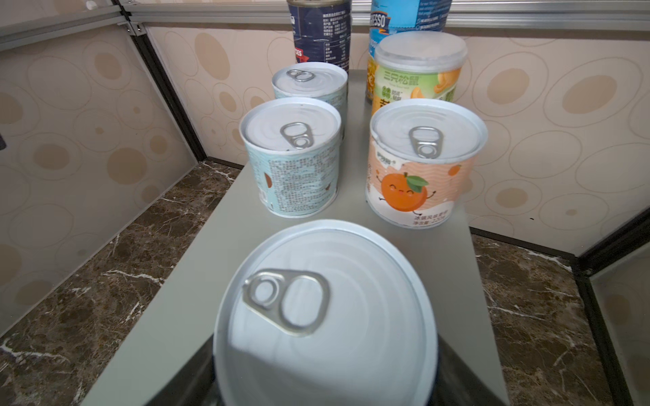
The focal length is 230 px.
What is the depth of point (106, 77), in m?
0.59
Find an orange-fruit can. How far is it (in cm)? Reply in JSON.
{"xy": [418, 176], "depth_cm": 14.2}
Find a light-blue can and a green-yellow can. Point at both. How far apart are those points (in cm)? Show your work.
Light-blue can: at (295, 165), depth ≈ 15.3 cm
Green-yellow can: at (418, 70), depth ≈ 17.4 cm
Gap in the image plane ≈ 11.6 cm
Depth gap = 17.4 − 15.3 = 2.1 cm
Straight-line distance = √(gap in the image plane² + depth gap²) = √(11.6² + 2.1²) = 11.8 cm
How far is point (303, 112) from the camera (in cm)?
18.2
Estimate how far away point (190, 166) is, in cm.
87.5
